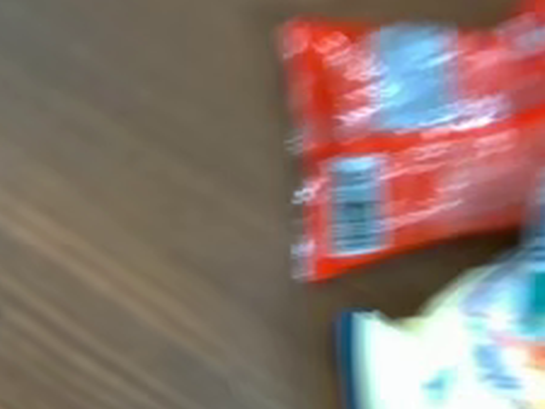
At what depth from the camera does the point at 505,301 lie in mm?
332

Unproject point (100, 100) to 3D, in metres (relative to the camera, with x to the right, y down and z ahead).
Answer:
(-0.071, -0.043, 0.320)

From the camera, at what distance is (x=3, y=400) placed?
0.314m

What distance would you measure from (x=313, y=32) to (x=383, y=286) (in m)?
0.119

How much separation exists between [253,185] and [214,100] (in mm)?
40

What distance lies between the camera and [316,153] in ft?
1.107

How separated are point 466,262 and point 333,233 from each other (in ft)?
0.250

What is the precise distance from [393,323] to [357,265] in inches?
1.78

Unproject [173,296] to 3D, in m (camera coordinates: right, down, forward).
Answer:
(-0.043, 0.039, 0.335)

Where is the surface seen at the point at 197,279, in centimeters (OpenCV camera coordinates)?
(-3.3, 3.2, 33.8)

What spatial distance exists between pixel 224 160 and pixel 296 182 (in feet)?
0.113

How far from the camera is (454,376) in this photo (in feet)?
1.101

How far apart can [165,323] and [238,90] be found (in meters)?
0.104

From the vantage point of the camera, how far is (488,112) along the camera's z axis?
327mm

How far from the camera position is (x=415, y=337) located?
33.6 centimetres

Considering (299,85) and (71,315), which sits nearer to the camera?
(71,315)

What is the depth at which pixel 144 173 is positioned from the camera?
0.328 metres

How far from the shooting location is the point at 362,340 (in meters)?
0.334

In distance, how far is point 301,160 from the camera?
1.150 feet
